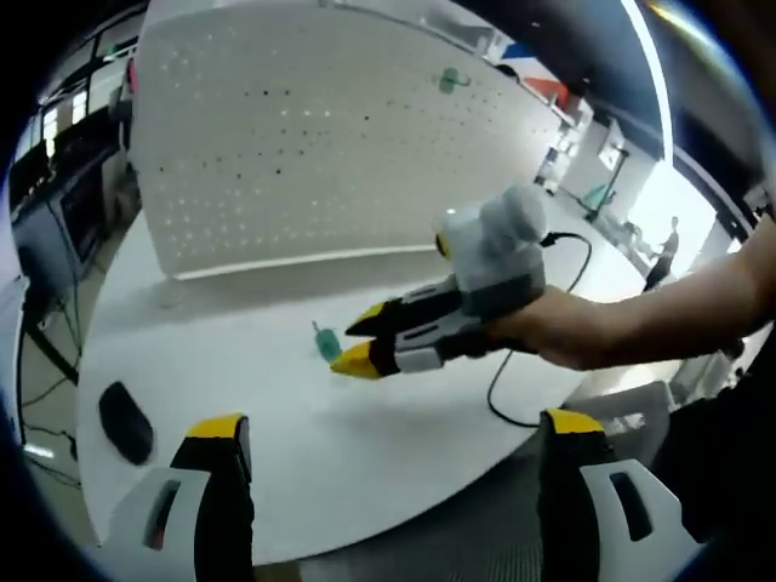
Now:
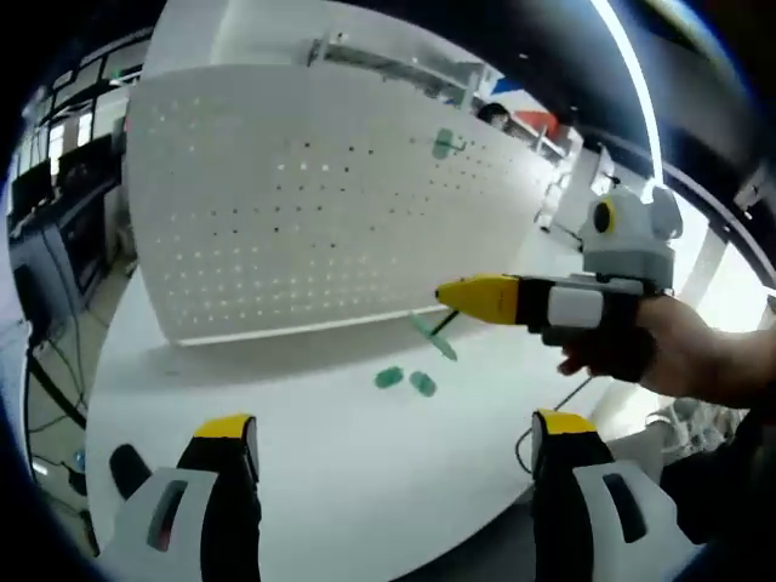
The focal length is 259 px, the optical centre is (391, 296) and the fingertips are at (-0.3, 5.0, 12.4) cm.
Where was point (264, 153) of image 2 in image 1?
[268, 94]
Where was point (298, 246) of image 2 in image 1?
[298, 182]
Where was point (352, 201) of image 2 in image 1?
[353, 138]
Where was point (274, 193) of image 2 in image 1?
[276, 131]
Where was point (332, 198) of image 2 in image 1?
[333, 135]
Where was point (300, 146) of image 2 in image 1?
[303, 86]
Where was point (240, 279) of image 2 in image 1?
[239, 213]
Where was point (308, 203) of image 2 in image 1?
[309, 139]
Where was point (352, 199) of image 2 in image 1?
[353, 136]
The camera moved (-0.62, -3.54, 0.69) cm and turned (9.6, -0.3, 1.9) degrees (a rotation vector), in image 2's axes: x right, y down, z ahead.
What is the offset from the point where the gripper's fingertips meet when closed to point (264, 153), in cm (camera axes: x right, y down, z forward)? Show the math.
Match in image 1: (268, 94)
Lens distortion: too large to triangulate
Estimated depth ≈ 21.8 cm
Right of the camera ≈ -13.4 cm
Down from the camera ≈ -15.1 cm
Offset = (right, down, depth) − fingertips = (-13.4, -15.1, 21.8) − (-0.3, 5.0, 12.4) = (-13.1, -20.1, 9.4) cm
Between the fingers? no
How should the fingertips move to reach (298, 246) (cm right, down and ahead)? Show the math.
Match in image 1: (298, 182)
Lens distortion: too large to triangulate
Estimated depth ≈ 31.1 cm
Right of the camera ≈ -11.9 cm
Down from the camera ≈ -6.3 cm
Offset = (right, down, depth) − fingertips = (-11.9, -6.3, 31.1) − (-0.3, 5.0, 12.4) = (-11.6, -11.3, 18.7) cm
Between the fingers? no
